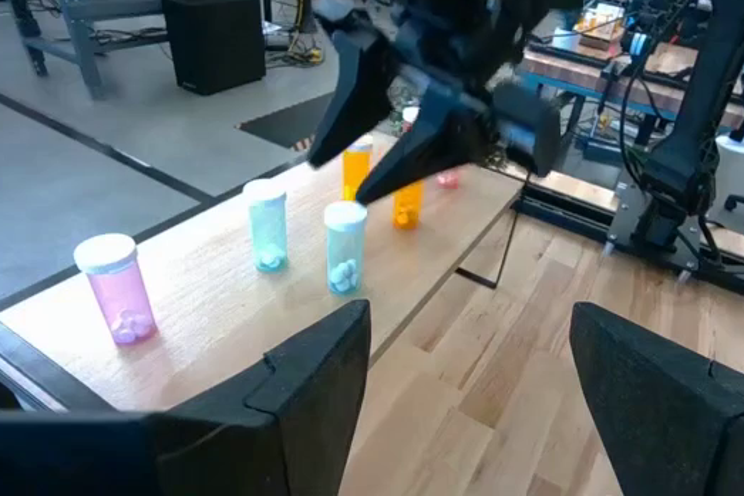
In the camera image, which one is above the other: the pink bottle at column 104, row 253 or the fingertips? the pink bottle at column 104, row 253
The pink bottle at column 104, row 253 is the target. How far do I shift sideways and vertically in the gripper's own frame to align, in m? 0.177 metres to the left, 0.027 metres down
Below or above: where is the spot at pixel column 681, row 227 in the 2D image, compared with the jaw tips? above
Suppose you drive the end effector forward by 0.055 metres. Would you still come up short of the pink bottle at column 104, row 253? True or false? true
